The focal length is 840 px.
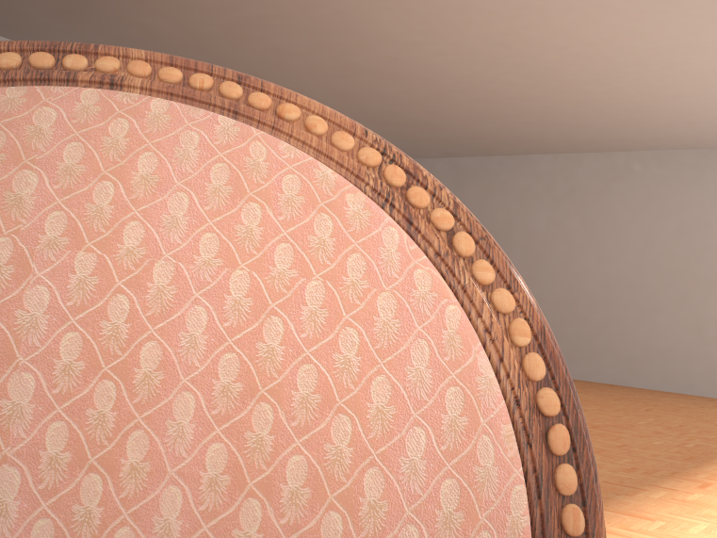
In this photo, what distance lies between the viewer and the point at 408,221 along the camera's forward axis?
319 millimetres

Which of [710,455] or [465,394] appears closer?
[465,394]

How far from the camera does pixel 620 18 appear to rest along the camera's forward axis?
28.0ft

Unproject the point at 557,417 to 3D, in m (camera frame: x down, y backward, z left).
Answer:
(0.05, -0.30, -0.07)

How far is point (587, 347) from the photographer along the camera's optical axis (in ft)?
48.0

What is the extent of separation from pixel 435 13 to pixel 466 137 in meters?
5.86

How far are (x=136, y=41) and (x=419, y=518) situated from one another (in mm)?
11289

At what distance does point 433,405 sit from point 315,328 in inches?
1.9

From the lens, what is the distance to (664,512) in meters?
4.09

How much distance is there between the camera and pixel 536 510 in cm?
29

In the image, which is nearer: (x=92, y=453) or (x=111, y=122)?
(x=92, y=453)

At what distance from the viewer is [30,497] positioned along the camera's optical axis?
0.86 ft

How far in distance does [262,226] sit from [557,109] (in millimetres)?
12520

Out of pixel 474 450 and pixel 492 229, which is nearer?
pixel 474 450

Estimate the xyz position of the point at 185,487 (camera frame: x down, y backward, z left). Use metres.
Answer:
(0.07, -0.27, 0.06)

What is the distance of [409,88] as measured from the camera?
11.8 m

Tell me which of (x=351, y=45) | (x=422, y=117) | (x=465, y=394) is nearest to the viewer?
(x=465, y=394)

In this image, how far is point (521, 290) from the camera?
0.31 metres

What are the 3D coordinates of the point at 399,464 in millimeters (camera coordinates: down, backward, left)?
(65, -275, -14)

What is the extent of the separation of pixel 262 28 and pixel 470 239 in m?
9.96

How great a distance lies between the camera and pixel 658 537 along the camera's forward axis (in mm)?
3552

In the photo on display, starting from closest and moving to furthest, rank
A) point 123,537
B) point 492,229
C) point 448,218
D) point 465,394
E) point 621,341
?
1. point 123,537
2. point 465,394
3. point 448,218
4. point 621,341
5. point 492,229

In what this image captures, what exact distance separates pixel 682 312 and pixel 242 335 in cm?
1454
